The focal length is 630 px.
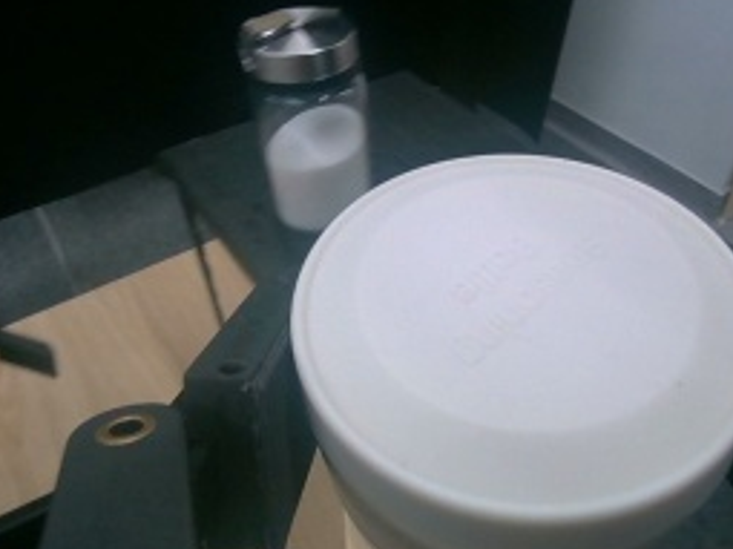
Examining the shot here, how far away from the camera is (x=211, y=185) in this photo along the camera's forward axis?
0.44 metres

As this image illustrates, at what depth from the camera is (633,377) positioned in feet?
0.24

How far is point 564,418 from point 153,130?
3.072 feet

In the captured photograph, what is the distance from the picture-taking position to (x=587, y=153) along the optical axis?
6.192 ft

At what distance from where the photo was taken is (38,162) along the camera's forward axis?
34.03 inches

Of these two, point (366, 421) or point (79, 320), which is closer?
point (366, 421)

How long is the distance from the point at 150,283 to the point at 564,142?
60.60 inches

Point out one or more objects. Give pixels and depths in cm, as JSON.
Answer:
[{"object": "jar", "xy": [530, 380], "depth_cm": 7.4}]

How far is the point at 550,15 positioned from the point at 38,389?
113.0cm

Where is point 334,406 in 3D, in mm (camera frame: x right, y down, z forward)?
(-3, 15, 74)

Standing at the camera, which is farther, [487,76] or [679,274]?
[487,76]

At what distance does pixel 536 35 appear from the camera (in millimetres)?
1261

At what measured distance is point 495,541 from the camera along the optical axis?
2.67 inches

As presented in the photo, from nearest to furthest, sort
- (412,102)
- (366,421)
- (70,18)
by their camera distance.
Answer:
(366,421) < (412,102) < (70,18)

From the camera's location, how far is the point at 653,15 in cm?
157.0

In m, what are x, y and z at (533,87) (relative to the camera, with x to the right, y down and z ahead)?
(0.370, -0.414, 1.344)

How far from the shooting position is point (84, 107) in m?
0.86

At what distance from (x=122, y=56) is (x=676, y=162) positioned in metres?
1.48
